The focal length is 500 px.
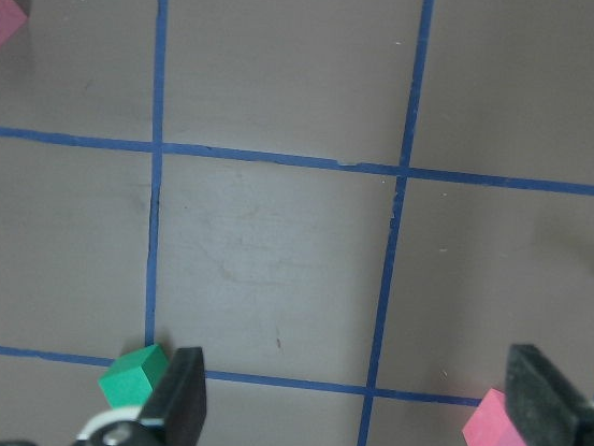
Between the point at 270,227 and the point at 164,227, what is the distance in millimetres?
106

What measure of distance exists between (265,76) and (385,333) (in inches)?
11.02

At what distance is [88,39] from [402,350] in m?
0.429

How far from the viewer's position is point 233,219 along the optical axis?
19.72 inches

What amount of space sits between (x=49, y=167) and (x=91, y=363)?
0.212 meters

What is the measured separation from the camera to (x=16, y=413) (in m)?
0.567

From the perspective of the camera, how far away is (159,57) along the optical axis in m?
0.474

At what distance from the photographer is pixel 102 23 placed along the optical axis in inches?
18.56

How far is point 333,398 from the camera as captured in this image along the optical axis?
534 mm

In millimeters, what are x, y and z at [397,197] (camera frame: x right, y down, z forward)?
(98, -25, 483)

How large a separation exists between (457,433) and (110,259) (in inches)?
16.13

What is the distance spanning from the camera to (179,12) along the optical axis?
1.522 ft

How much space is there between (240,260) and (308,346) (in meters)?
0.116

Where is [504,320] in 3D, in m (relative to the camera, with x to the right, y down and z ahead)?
(0.211, 0.099, 0.500)

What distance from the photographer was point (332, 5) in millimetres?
452

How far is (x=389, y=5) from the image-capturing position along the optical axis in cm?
44.8

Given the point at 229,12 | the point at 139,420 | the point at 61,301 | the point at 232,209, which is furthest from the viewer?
the point at 61,301

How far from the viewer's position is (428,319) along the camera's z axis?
50.7 centimetres

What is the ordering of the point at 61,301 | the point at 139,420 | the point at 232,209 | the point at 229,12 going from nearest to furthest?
the point at 139,420, the point at 229,12, the point at 232,209, the point at 61,301

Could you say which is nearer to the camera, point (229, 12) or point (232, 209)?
point (229, 12)

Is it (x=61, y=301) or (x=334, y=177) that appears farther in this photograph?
(x=61, y=301)

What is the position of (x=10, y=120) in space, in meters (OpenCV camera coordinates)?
(-0.276, -0.098, 0.498)

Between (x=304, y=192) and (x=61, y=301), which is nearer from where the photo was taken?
(x=304, y=192)
